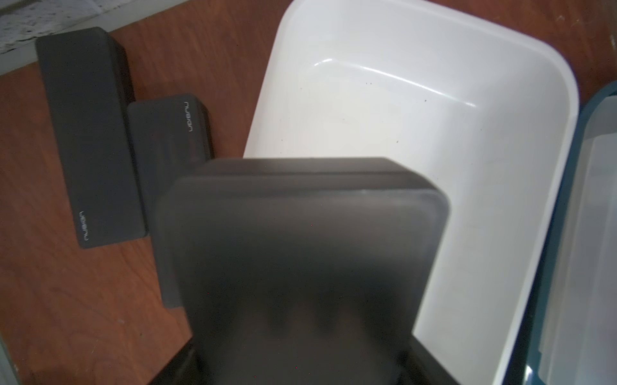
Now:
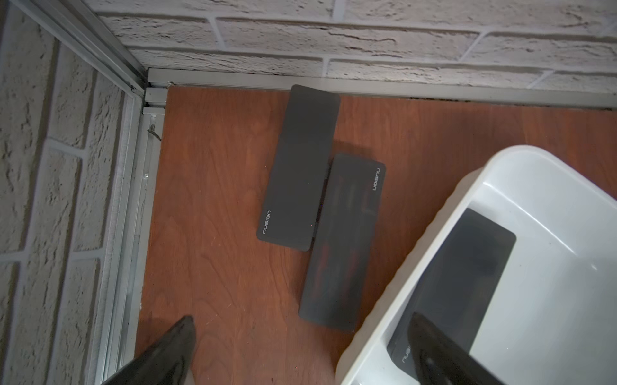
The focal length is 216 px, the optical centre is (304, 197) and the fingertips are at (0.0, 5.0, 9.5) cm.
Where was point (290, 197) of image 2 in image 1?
[98, 185]
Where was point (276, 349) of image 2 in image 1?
[173, 343]
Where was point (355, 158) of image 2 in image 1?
[152, 103]
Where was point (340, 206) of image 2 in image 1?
[162, 167]
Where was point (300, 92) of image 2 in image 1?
[49, 47]
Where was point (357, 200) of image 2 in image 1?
[181, 152]
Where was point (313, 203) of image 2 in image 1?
[128, 179]
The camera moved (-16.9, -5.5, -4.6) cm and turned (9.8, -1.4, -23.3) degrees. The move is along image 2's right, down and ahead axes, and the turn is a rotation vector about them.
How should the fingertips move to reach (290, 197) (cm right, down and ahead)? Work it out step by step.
Match in image 1: (98, 185)
Lens distortion: small
Corrected for the turn = (98, 185) rotated by (-9.8, 1.4, 23.3) degrees = (126, 145)
Shift in x = 126 − 290 = -164 px
Pixels from centre = 126 − 304 = -178 px
Depth = (focal length × move right − pixels from centre × move ahead) ÷ shift = (216 × (-16.9) − (-178) × (-4.6)) ÷ (-164) = (-3650.4 − 818.8) ÷ (-164) = -4469.2 ÷ (-164) = 27.3 cm
Right of the camera = (x − centre x) × depth ÷ focal length = (290 − 304) × 27.3 ÷ 216 = -1.8 cm
Down from the camera = (y − centre y) × depth ÷ focal length = (197 − 197) × 27.3 ÷ 216 = 0.0 cm
From the fingertips = (right, down, depth) − fingertips = (-1.8, 0.0, 27.3) − (0.0, 5.0, 9.5) = (-1.8, -5.0, 17.8) cm
Is that point where the fingertips would close? no
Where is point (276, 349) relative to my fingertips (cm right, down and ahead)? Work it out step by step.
Match in image 1: (173, 343)
Lens distortion: small
Corrected for the turn = (173, 343) rotated by (-9.8, 1.4, 23.3) degrees = (106, 326)
Shift in x = 106 − 276 = -170 px
Pixels from centre = 106 − 304 = -198 px
Depth = (focal length × move right − pixels from centre × move ahead) ÷ shift = (216 × (-16.9) − (-198) × (-4.6)) ÷ (-170) = (-3650.4 − 910.8) ÷ (-170) = -4561.2 ÷ (-170) = 26.8 cm
Right of the camera ≈ -3.4 cm
Down from the camera ≈ 17.7 cm
From the fingertips = (right, down, depth) − fingertips = (-3.4, 17.7, 26.8) − (0.0, 5.0, 9.5) = (-3.4, 12.7, 17.3) cm
Is that point where the fingertips would close? no
